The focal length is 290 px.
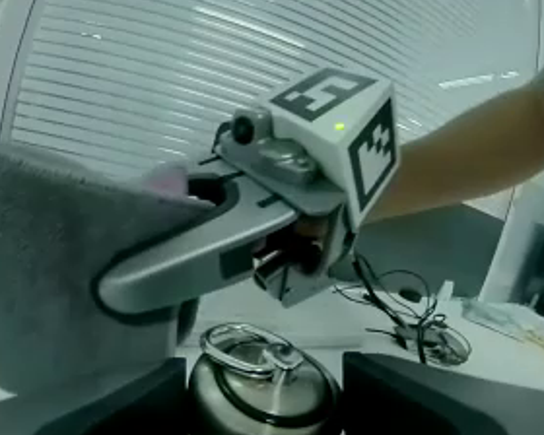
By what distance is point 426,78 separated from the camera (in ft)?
2.002

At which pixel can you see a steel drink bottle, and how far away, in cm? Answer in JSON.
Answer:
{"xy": [255, 428], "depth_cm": 6.9}

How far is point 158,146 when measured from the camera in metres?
0.486

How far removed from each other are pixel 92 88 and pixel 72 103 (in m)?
0.044

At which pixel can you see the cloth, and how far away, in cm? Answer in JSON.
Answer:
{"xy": [47, 270], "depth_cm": 10.6}

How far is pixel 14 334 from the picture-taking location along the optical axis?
0.342 feet

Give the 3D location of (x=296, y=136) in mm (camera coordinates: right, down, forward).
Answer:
(14, -46, 164)

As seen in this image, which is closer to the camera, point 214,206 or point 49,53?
point 214,206

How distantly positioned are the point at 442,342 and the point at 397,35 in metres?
0.623

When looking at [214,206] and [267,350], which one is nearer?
[267,350]

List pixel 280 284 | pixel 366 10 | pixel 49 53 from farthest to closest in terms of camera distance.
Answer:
1. pixel 366 10
2. pixel 49 53
3. pixel 280 284

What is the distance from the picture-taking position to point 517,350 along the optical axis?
1.586ft

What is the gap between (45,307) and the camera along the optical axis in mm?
110

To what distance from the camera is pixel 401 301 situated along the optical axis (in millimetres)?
618

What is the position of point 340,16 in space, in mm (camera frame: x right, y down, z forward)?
(143, -412, 526)

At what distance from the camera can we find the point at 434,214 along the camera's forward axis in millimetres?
639

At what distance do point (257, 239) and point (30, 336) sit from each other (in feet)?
0.400

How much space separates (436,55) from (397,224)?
424 millimetres

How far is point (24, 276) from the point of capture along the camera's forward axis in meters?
0.101
